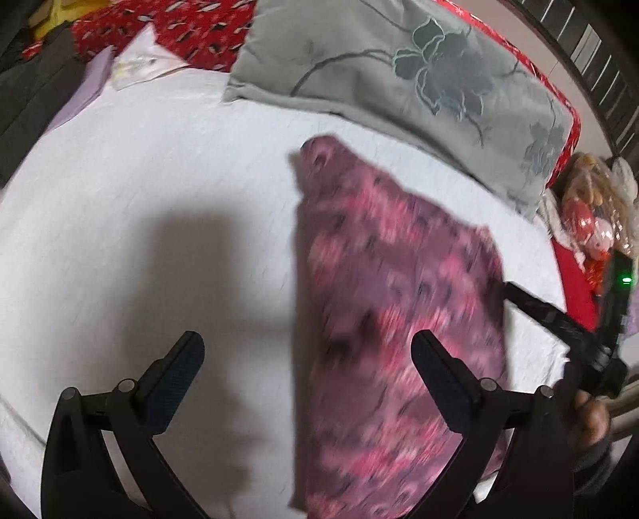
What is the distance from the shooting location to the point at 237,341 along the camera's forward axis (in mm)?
163

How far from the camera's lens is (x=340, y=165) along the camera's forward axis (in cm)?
20.6

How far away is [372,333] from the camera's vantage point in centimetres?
14.1

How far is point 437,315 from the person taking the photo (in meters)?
0.158

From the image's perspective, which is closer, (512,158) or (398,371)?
(398,371)

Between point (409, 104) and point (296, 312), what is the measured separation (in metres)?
0.296

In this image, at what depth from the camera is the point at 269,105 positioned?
0.287m

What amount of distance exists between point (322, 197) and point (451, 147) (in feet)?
0.782

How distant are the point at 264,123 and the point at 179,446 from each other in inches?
13.83

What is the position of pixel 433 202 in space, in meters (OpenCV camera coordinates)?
(0.122, -0.062, 0.222)

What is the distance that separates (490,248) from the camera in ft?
0.727

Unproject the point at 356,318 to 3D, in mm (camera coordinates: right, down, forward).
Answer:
(26, 33, 145)

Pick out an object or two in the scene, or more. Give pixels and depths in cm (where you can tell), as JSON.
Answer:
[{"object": "embroidered dark flower", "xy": [398, 68], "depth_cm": 23.4}, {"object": "red patterned bedspread", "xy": [167, 27]}, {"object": "white quilted bed cover", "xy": [141, 224], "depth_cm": 18.0}]

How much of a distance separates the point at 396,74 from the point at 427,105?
0.198 feet

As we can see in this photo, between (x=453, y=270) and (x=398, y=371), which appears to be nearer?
(x=398, y=371)

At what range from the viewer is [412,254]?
0.586 feet

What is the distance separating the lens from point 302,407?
153 millimetres

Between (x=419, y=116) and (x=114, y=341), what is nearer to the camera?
(x=114, y=341)
